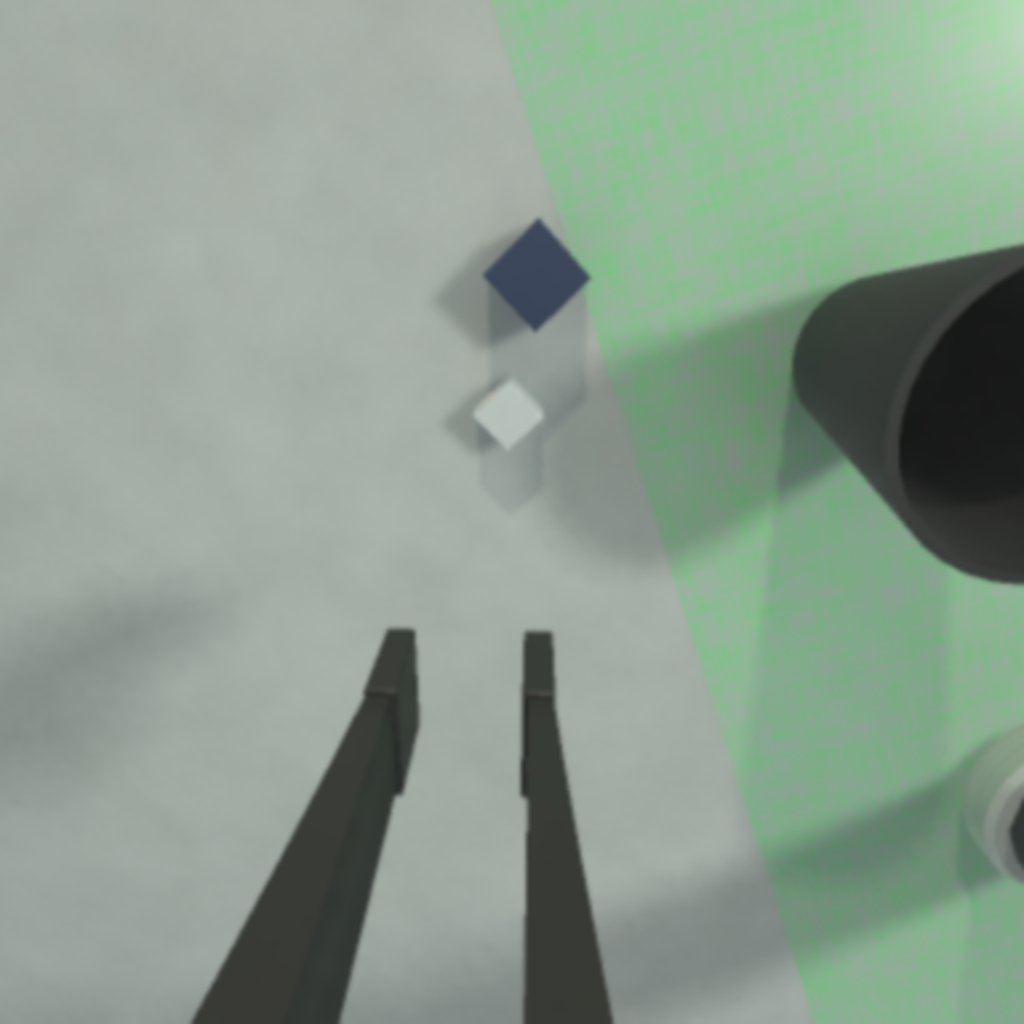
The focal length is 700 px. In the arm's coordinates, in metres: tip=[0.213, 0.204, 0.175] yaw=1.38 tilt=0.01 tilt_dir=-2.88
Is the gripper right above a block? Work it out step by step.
Block: pixel (508, 412)
Where the gripper would land: (506, 449)
Error right in the image ≈ 0.001 m
Error up in the image ≈ 0.018 m
Image right, in the arm's axes = (cos(yaw), sin(yaw)) = (cos(1.38), sin(1.38)) = (0.190, 0.982)
Image up, in the arm's axes = (-sin(yaw), cos(yaw)) = (-0.982, 0.190)
Move = error right * image right + error up * image up = 0.001 * (0.190, 0.982) + 0.018 * (-0.982, 0.190) = (-0.017, 0.004) m
Target = tip + move = (0.213, 0.204) + (-0.017, 0.004) = (0.196, 0.208) m
Length of the move = sqrt((-0.017)^2 + 0.004^2) = 0.017 m
Lined up (within 0.02 m)? 0.017 < 0.02, so yes
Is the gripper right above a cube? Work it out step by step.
Cube: pixel (537, 276)
Where the gripper would land: (506, 449)
Error right in the image ≈ 0.010 m
Error up in the image ≈ 0.064 m
Image right, in the arm's axes = (cos(yaw), sin(yaw)) = (cos(1.38), sin(1.38)) = (0.190, 0.982)
Image up, in the arm's axes = (-sin(yaw), cos(yaw)) = (-0.982, 0.190)
Move = error right * image right + error up * image up = 0.010 * (0.190, 0.982) + 0.064 * (-0.982, 0.190) = (-0.061, 0.022) m
Target = tip + move = (0.213, 0.204) + (-0.061, 0.022) = (0.152, 0.226) m
Length of the move = sqrt((-0.061)^2 + 0.022^2) = 0.065 m
Lined up (within 0.02 m)? 0.065 >= 0.02, so no
